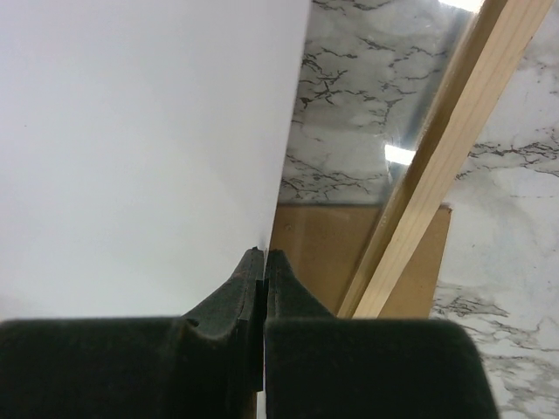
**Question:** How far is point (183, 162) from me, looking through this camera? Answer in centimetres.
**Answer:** Close to 18.9 centimetres.

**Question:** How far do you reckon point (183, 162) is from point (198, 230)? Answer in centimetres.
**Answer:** I'd say 4.6 centimetres.

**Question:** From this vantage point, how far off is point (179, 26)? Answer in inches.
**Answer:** I'd estimate 6.0 inches.

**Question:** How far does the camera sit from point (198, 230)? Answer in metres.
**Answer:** About 0.213 metres from the camera.

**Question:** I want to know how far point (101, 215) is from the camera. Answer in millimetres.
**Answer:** About 217 millimetres from the camera.

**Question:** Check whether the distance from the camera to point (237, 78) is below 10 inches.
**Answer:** yes

